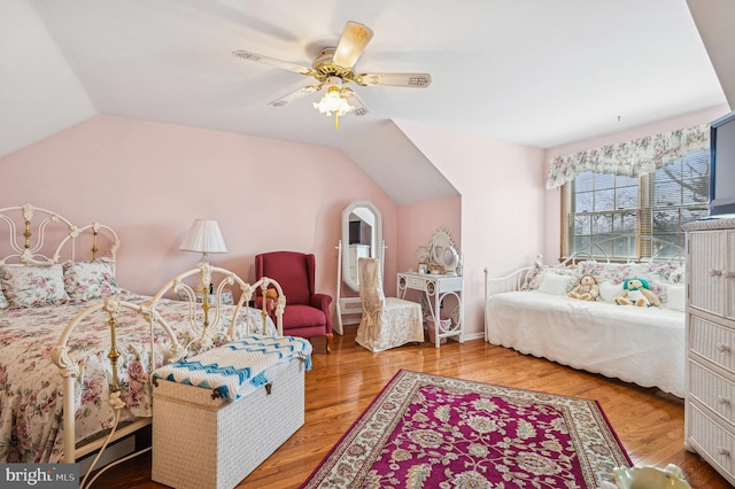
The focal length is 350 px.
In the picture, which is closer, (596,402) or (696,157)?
(596,402)

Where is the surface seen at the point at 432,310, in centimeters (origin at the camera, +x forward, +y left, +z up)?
(387, -73, -74)

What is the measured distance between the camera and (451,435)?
6.64 ft

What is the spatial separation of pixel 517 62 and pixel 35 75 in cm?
329

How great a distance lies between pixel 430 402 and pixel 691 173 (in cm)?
321

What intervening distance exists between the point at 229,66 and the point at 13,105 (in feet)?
5.41

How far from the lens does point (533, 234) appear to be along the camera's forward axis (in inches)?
175

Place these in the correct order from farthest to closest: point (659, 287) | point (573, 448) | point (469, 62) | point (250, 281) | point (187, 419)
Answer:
point (250, 281) > point (659, 287) > point (469, 62) > point (573, 448) > point (187, 419)

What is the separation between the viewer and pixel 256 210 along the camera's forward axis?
4.07 m

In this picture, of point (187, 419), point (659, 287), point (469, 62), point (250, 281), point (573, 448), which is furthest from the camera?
point (250, 281)

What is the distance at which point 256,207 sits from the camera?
4066 millimetres

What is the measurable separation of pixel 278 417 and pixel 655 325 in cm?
281

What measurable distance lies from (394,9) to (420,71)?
69 centimetres

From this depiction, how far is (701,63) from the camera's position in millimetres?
2348

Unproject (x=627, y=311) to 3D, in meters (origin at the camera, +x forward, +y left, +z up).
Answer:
(2.92, -2.19, -0.57)

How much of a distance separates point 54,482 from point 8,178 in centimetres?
301

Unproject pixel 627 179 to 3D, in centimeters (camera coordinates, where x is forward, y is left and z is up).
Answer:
(372, -280, 70)

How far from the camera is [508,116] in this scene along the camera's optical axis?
3354 mm

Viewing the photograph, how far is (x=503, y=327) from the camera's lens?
150 inches

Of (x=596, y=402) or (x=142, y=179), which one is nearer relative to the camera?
(x=596, y=402)

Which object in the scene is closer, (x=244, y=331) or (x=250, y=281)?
(x=244, y=331)

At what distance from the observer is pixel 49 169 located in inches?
125

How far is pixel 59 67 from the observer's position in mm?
2414
